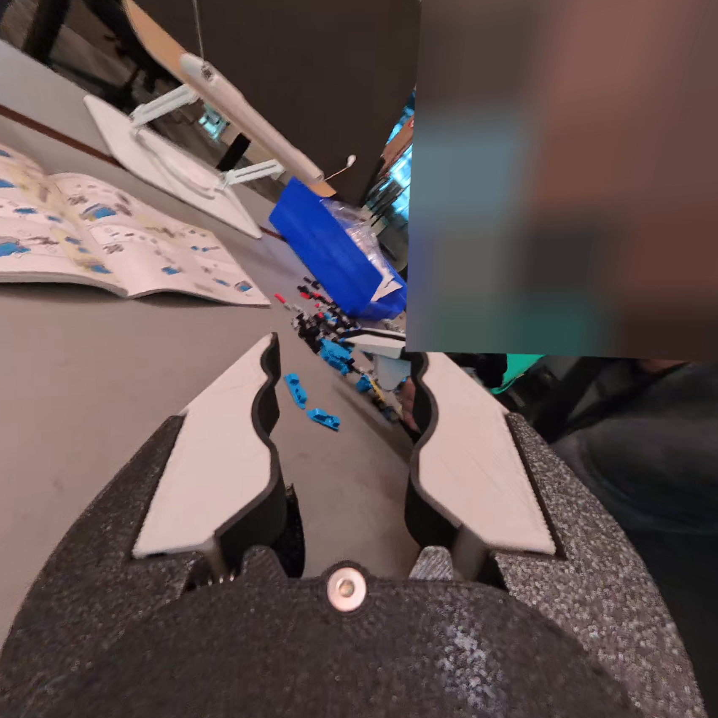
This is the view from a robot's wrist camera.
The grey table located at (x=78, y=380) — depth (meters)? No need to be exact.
Roughly 0.18 m
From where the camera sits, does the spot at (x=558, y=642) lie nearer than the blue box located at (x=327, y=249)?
Yes
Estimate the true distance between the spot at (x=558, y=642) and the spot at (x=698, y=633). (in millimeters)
Roughly 306 mm
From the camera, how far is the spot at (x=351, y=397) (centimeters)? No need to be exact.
Roughly 42 cm
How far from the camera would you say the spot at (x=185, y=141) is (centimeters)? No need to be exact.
Roughly 297 cm
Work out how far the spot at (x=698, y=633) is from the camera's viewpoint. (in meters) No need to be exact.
Roughly 0.23 m
